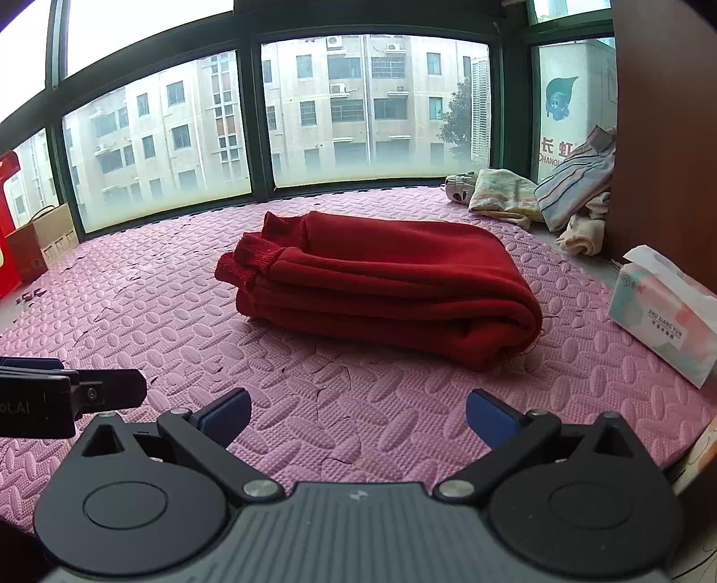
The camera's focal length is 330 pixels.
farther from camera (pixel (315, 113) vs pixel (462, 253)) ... pixel (315, 113)
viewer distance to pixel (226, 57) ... 55.7 cm
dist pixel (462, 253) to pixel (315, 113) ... 59.8 cm
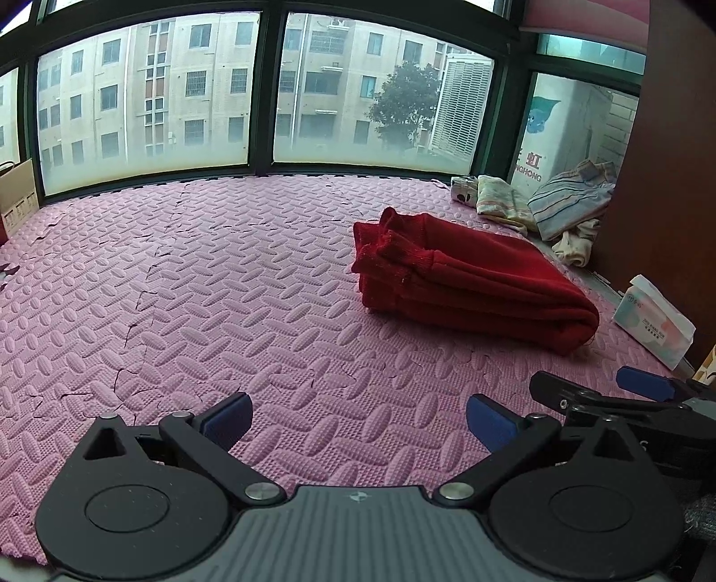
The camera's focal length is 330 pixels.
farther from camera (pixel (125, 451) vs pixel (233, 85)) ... pixel (233, 85)
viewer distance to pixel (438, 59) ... 62.6 cm
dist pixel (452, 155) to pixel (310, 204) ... 51.8 cm
